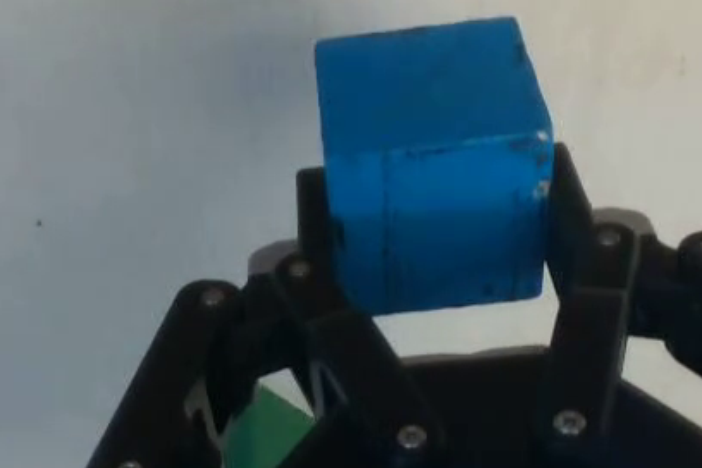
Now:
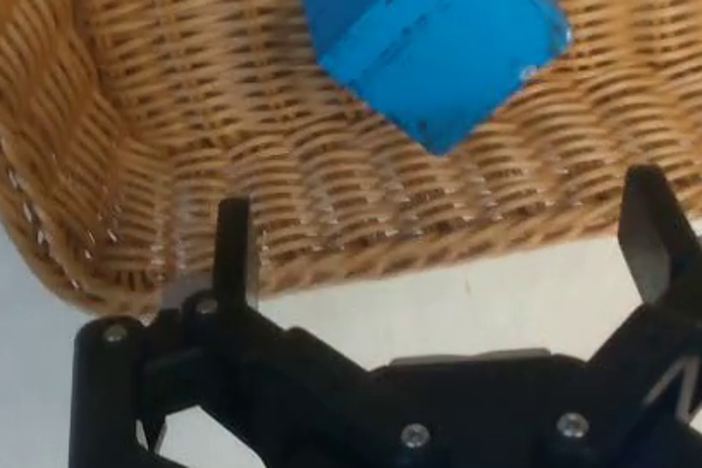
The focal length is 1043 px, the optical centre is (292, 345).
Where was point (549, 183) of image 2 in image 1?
out of view
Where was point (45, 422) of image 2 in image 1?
out of view
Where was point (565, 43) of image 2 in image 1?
out of view
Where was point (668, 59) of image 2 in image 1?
out of view
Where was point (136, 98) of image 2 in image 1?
out of view
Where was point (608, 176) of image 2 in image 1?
out of view
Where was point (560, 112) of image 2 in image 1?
out of view
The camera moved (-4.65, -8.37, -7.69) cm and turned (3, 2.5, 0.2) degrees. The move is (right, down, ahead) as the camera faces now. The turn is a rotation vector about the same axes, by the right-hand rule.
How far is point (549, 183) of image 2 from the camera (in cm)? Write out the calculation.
Same point in image 1: out of view, so can't triangulate
Depth by eye ≈ 32.8 cm
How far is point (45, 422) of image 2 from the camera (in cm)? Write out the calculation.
Same point in image 1: out of view, so can't triangulate
Depth by eye ≈ 45.3 cm
